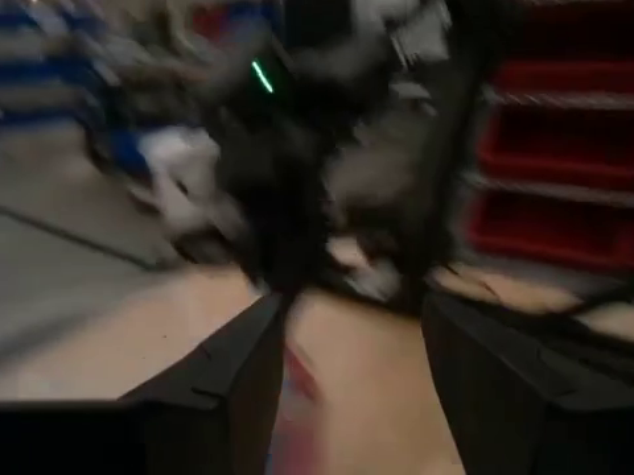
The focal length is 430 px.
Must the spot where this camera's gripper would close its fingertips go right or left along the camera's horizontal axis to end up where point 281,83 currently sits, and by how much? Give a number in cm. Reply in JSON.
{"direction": "left", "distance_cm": 3.6}

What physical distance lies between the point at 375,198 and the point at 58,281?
2.10 meters

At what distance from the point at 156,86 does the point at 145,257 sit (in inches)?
63.61

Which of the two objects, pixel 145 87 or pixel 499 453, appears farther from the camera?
pixel 145 87

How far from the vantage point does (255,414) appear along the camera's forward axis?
77mm

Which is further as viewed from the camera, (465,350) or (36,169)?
(36,169)

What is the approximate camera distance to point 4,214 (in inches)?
116.07

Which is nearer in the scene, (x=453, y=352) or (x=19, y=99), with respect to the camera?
(x=453, y=352)

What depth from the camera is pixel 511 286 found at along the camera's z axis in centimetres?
63.0

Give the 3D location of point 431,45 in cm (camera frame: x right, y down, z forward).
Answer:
(11.9, -20.0, 44.5)

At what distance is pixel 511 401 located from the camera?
2.67 inches

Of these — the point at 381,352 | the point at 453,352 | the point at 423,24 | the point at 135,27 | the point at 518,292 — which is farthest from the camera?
the point at 135,27

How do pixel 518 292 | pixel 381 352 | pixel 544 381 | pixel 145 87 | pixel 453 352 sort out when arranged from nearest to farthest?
pixel 544 381, pixel 453 352, pixel 381 352, pixel 518 292, pixel 145 87

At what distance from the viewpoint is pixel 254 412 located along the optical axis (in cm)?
7.7

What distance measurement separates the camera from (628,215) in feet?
5.37

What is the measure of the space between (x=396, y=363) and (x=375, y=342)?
0.145ft

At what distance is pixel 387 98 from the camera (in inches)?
15.85

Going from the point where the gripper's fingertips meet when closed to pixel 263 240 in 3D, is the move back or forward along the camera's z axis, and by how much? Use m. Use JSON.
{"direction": "forward", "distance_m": 0.206}

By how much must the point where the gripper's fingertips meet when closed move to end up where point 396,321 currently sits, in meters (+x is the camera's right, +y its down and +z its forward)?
(0.097, 0.092, 0.462)

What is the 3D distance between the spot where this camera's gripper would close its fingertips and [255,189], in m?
0.20

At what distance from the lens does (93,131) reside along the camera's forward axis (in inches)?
135.41

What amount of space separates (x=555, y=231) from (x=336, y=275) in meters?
1.46

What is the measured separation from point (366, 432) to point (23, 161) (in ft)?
14.73

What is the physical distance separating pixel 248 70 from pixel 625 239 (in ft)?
5.81

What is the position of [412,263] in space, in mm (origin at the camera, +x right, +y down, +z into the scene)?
(120, 32, 535)

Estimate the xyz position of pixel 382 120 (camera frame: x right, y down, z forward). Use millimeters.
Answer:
(61, -109, 399)

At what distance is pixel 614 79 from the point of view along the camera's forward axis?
150.5cm
